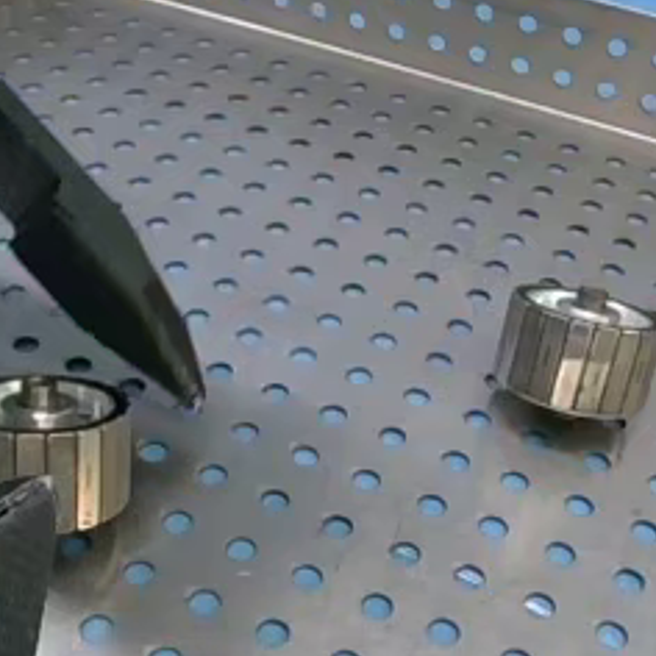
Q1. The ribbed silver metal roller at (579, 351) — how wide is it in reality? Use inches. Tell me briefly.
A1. The true width of the ribbed silver metal roller at (579, 351) is 1.4 inches.

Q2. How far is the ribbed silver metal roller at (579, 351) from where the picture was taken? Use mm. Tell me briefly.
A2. In camera coordinates, the ribbed silver metal roller at (579, 351) has a depth of 239 millimetres.

